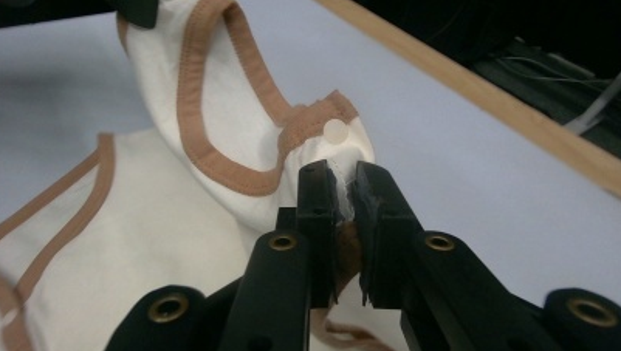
Compared with the spot at (135,249), is the spot at (302,85) closer to the camera? Reply YES or NO. Answer: NO
What's the z-distance of the spot at (158,228) from the camera, in metres? Answer: About 0.242 m from the camera.
is the spot at (53,265) nearer to camera compared to the spot at (85,85)
Reply YES or NO. Answer: YES
Estimate how far from the lens the spot at (353,189) is. (Unit: metres) Answer: 0.099 m from the camera.
please estimate depth for the spot at (115,303)
(Unit: metres) Answer: Around 0.205 m.
Work out how far the spot at (85,85) is from the spot at (53,265). (Unit: metres) Answer: Roughly 0.207 m.
Estimate, in the real 3D scene, the distance from the spot at (158,228) to the spot at (135,249). (Unit: metres) Answer: Best guess: 0.021 m.
